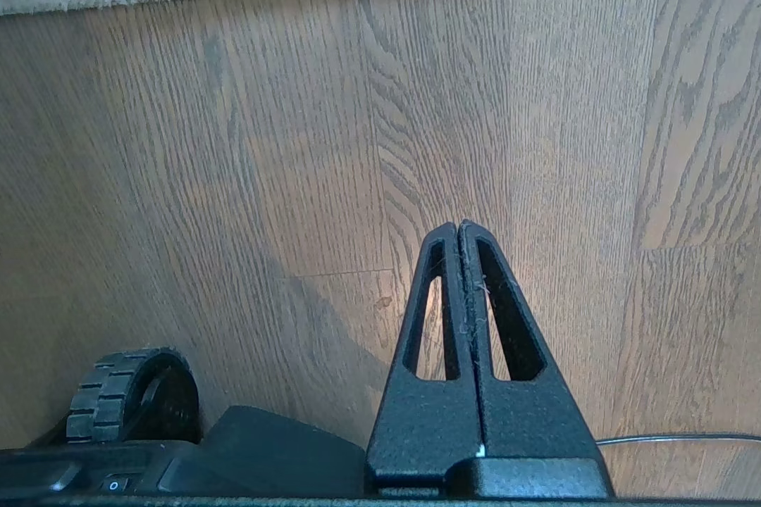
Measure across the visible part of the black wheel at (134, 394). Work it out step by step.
Real size ~ 12.1 cm
Opposite edges: (74, 395), (196, 394)
Size in the image = sqrt((196 - 74)**2 + (395 - 394)**2) = 122 px
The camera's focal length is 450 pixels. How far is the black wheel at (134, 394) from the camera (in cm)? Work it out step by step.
Depth = focal length * real size / size in the image = 450 * 12.1 / 122 = 44.6 cm
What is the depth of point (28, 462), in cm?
35.5
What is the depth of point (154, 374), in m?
0.471
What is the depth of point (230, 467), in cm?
38.6
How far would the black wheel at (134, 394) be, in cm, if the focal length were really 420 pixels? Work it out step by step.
Depth = focal length * real size / size in the image = 420 * 12.1 / 122 = 41.7 cm
